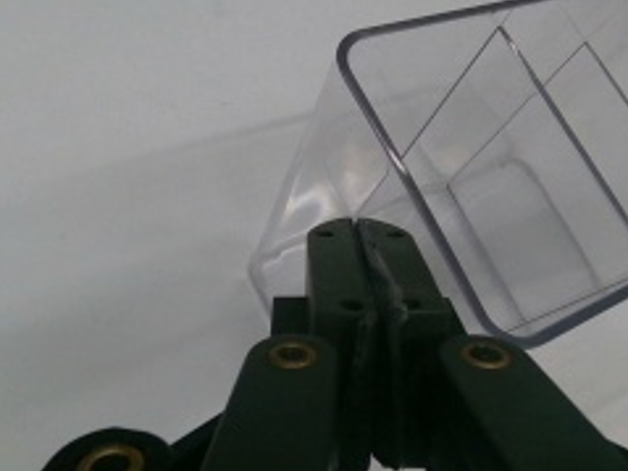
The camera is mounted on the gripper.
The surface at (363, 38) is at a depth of 10 cm.
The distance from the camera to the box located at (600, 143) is 20 cm.
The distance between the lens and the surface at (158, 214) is 19 cm.
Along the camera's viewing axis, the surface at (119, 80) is 20 cm out.
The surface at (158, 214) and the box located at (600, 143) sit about 15 cm from each other.
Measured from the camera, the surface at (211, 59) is 22 cm away.
